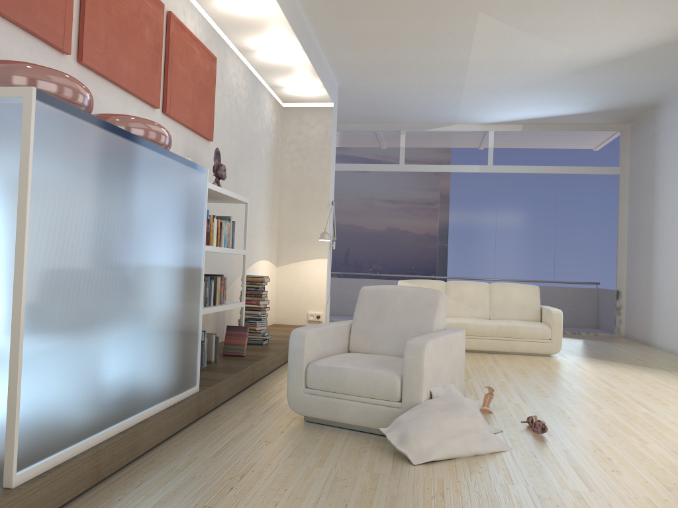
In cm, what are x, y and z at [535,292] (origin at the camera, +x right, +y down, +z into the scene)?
(258, 51, 768)

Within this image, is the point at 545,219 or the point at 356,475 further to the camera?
the point at 545,219

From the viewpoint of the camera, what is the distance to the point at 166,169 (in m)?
3.11

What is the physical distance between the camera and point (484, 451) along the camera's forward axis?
10.3ft

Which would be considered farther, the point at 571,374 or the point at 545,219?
the point at 545,219

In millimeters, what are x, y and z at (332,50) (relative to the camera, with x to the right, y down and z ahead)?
(-76, -2449, 7064)

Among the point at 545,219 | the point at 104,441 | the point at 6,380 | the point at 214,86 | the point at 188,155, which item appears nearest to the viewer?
the point at 6,380

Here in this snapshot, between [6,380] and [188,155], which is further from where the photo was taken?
[188,155]

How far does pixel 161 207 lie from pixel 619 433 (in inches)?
121

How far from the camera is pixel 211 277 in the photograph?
182 inches

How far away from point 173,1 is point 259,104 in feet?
8.03

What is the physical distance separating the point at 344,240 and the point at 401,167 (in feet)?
17.8

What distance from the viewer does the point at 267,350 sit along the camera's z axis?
5514 mm

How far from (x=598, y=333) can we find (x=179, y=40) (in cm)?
828

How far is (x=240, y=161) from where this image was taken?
641 centimetres

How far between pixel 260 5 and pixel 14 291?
3.89 metres

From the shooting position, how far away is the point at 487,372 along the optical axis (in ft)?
18.8

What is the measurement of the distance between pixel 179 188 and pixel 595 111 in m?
7.93

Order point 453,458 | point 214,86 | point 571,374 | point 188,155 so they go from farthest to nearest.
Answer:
point 571,374
point 214,86
point 188,155
point 453,458

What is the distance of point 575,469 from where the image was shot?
2.94 m

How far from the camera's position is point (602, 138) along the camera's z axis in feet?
34.9

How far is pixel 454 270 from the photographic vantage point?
1032cm

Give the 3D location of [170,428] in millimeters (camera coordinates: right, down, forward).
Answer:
(-918, 954, 3200)
